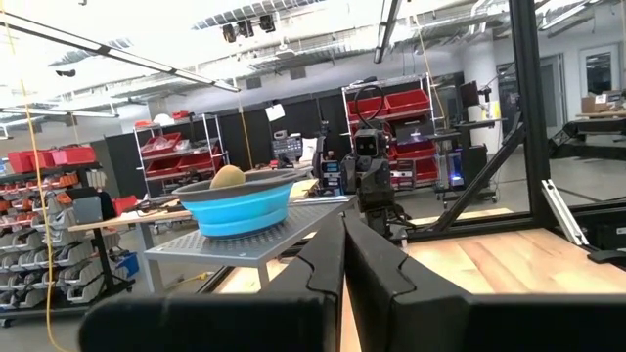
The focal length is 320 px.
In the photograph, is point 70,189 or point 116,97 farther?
point 116,97

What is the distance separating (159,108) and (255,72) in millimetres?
1716

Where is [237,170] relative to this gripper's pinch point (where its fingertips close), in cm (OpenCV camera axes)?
(-15.5, -3.5, 47.9)

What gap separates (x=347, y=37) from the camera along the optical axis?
473.8 cm

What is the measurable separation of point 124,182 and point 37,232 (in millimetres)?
2595

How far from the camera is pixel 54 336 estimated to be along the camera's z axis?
235.4cm

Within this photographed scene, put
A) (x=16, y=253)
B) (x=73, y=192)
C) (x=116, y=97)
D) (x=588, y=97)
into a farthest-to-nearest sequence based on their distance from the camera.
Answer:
(x=116, y=97)
(x=588, y=97)
(x=16, y=253)
(x=73, y=192)

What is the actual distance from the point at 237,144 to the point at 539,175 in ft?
15.716

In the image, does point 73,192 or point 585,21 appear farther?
point 585,21

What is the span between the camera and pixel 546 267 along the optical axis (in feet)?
1.763

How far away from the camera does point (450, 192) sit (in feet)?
12.725

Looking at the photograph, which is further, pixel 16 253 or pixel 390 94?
pixel 390 94

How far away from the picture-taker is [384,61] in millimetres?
4908

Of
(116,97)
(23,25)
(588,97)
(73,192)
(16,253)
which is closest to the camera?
(73,192)

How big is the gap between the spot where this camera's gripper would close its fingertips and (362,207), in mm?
665

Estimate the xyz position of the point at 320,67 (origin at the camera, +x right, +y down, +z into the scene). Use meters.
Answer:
(0.076, -1.764, 5.009)

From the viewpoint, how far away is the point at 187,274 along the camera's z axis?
2.798 meters

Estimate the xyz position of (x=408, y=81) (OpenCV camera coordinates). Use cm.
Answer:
(132.6, -139.6, 451.4)

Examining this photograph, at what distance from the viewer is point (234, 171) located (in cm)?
58.3

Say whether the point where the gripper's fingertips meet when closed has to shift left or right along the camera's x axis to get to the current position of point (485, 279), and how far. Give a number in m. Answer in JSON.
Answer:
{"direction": "right", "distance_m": 0.279}

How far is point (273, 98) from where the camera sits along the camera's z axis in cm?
508.4

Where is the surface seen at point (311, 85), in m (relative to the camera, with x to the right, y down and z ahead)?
(-0.064, -1.492, 5.037)

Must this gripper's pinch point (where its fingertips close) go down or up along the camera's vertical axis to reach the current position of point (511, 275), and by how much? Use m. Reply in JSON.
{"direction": "down", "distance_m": 0.143}

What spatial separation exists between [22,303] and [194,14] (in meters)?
3.423

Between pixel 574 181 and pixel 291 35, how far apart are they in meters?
4.021

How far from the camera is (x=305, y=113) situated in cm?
496.0

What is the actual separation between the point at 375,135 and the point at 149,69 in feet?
16.728
